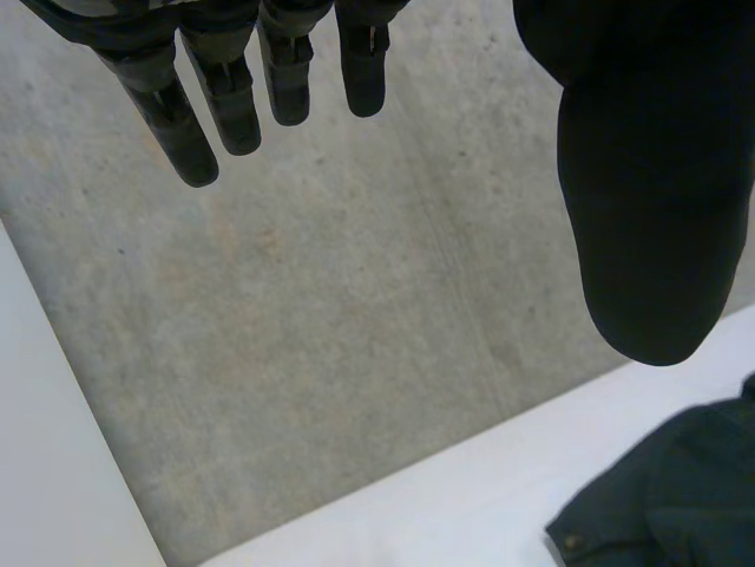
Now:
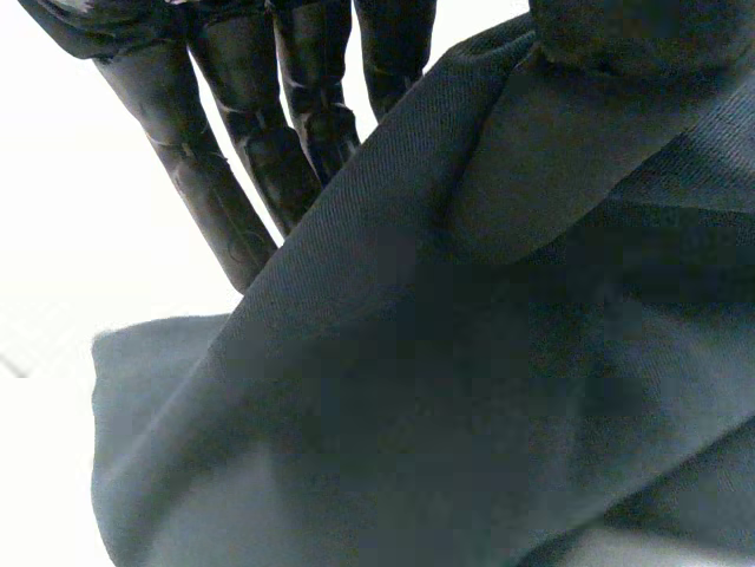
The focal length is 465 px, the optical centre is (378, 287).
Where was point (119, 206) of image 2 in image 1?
[289, 432]
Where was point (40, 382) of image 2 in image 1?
out of view
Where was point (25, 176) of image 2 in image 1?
[228, 402]
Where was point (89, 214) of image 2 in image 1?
[264, 436]
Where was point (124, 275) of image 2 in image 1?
[277, 490]
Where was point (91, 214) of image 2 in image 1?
[266, 436]
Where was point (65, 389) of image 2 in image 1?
out of view
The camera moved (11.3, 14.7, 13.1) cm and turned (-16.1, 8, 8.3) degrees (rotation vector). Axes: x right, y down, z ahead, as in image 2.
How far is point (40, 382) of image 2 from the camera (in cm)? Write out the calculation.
Same point in image 1: out of view, so can't triangulate
Depth ≈ 59.4 cm
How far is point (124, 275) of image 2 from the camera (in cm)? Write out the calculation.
Same point in image 1: (277, 490)
Lens distortion: small
Corrected for the turn = (277, 490) rotated by (16.1, -8, -8.3) degrees = (238, 369)
Disparity in x = 238 - 124 = 114 px
Pixels from centre = 238 - 378 = -140 px
Depth = (focal length · move right - pixels from centre · move ahead) / disparity = (465 · 11.3 - (-140) · 13.1) / 114 = (5254.5 - (-1834)) / 114 = 7088.5 / 114 = 62.2 cm
